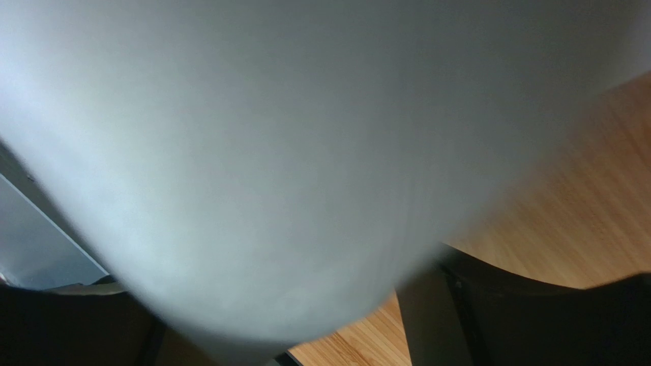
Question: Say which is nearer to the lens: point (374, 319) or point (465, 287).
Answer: Point (465, 287) is the nearer one.

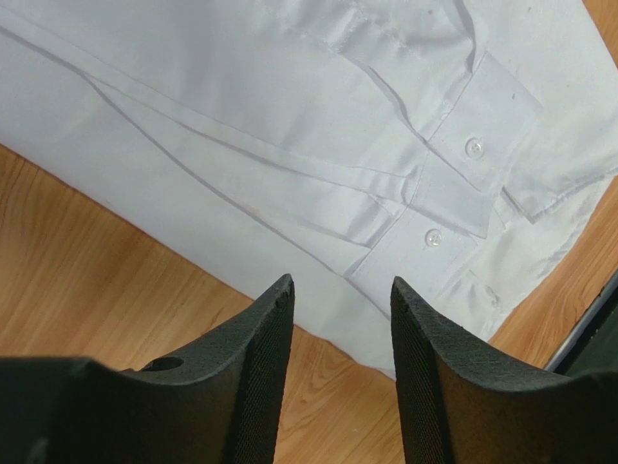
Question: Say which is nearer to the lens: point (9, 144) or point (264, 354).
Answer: Point (264, 354) is the nearer one.

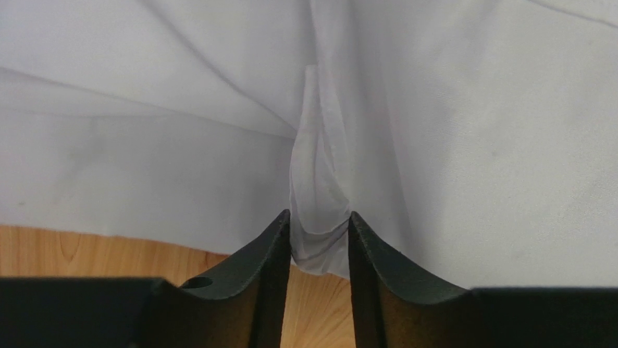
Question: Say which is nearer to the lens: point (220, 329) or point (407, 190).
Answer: Point (220, 329) is the nearer one.

